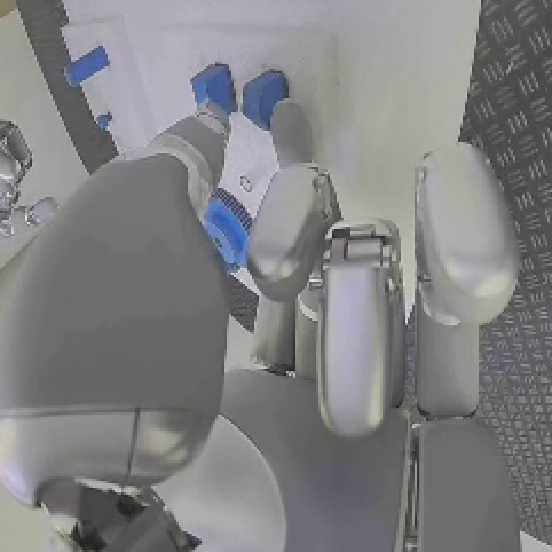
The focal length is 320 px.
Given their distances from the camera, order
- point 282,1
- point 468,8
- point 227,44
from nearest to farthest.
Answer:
point 468,8 → point 282,1 → point 227,44

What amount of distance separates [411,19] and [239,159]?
0.127 meters

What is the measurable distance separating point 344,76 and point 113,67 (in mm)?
204

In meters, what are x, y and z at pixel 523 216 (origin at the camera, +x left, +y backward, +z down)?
(-0.095, -0.099, -0.013)

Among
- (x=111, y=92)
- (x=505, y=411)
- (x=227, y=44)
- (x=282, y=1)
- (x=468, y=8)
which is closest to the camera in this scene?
(x=468, y=8)

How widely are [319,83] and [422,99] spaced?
0.041 metres

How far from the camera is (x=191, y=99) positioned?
0.172m

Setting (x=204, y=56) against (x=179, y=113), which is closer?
(x=204, y=56)

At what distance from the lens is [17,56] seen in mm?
931

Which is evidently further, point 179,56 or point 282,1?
point 179,56

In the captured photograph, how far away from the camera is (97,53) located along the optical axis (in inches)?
7.59

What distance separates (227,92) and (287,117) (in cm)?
3.9

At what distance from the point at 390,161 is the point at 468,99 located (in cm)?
3.7

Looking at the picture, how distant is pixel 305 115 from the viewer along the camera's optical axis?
125 millimetres

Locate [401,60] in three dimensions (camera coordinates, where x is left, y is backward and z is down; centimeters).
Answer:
(-4.4, -9.0, -5.6)

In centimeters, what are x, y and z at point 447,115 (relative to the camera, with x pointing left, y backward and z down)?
(-6.0, -9.2, -4.1)

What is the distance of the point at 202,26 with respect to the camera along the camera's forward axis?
13.0 centimetres

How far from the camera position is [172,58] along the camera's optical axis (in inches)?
6.27

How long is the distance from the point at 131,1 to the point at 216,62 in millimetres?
83

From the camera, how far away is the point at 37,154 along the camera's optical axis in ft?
3.852

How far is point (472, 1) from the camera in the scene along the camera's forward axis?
0.066 meters

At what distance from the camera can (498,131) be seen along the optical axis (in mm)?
89

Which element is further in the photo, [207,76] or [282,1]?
[207,76]
